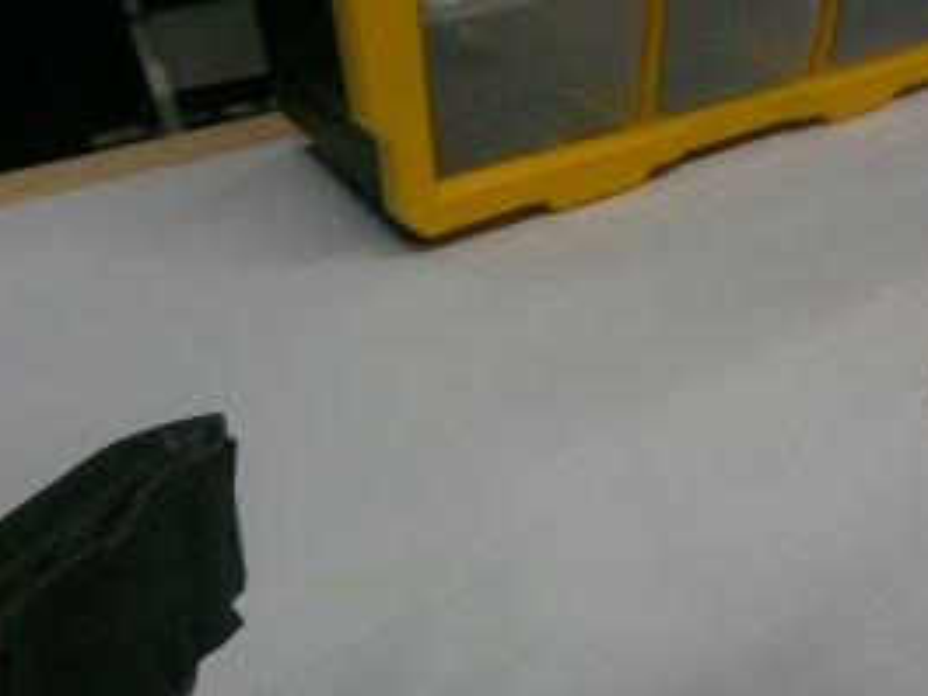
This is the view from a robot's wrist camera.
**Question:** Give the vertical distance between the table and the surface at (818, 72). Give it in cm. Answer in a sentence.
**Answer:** It's 2.8 cm up.

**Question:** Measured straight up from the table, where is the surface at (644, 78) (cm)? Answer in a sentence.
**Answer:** It's 4.7 cm up.

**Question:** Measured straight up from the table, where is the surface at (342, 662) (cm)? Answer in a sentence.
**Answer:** It's 0.0 cm up.

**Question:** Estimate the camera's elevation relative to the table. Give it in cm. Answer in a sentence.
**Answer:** It's 16.9 cm up.

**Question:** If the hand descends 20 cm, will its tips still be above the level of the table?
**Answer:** No.

